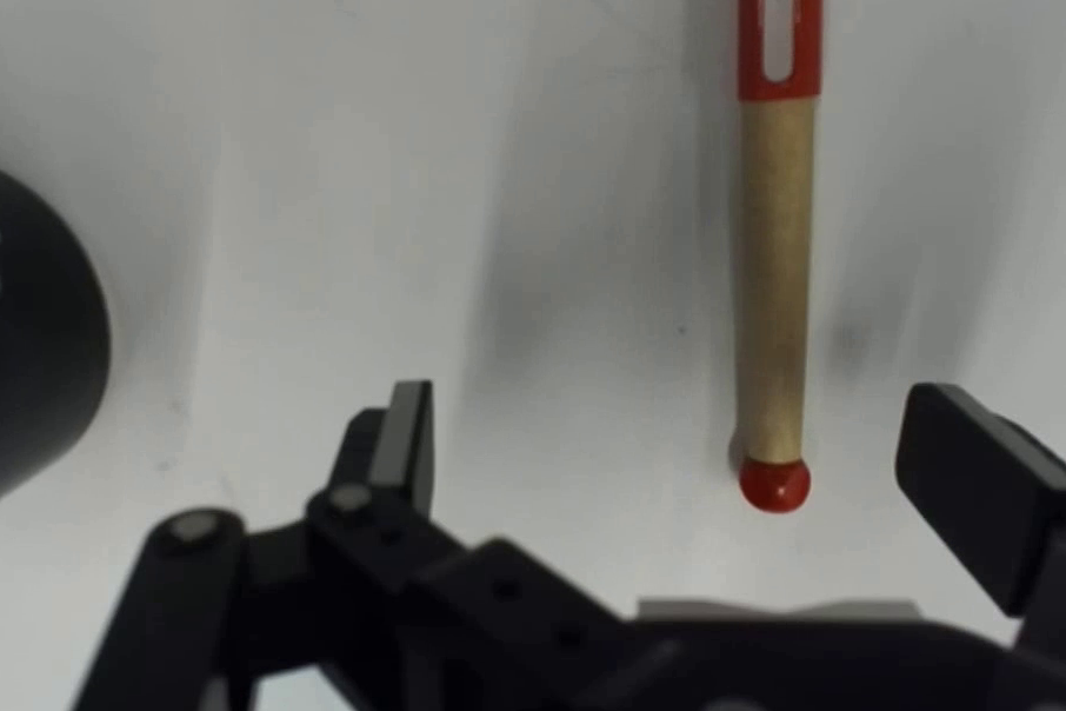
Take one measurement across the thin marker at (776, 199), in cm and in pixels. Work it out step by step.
Physical size ≈ 1.4 cm
Opposite edges: (738, 199), (812, 200)
Size in pixels = √((812 - 738)² + (200 - 199)²) = 74 px
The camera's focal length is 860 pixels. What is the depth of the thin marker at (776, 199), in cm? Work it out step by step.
Depth = focal length × physical size / size in pixels = 860 × 1.4 / 74 = 16.3 cm
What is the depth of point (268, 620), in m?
0.109
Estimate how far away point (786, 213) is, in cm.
17.1
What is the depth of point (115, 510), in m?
0.215
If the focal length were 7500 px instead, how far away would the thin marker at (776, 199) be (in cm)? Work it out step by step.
Depth = focal length × physical size / size in pixels = 7500 × 1.4 / 74 = 141.9 cm
